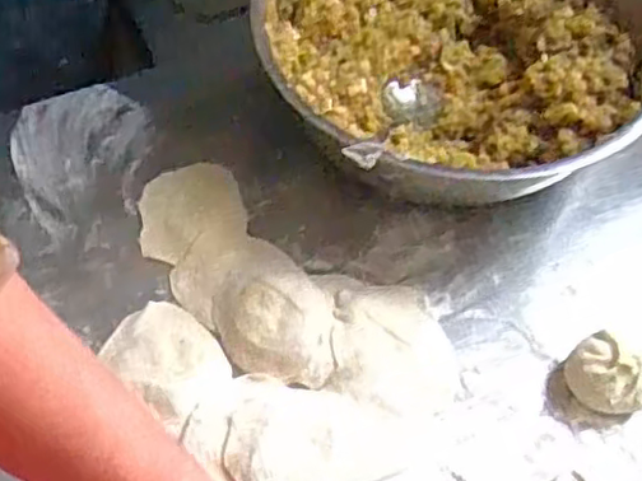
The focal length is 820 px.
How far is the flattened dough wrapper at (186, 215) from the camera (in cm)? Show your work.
Opposite edges: (138, 214), (247, 214)
Real span ≈ 7.2 cm
Apparent span = 247 − 138 = 109 px
Distance from the camera = focal length × real span / apparent span = 820 × 7.2 / 109 = 54.2 cm
